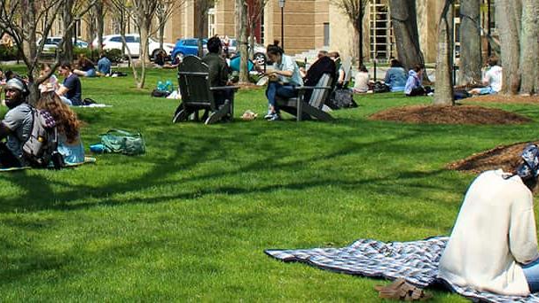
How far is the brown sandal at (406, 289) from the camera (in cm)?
690.2
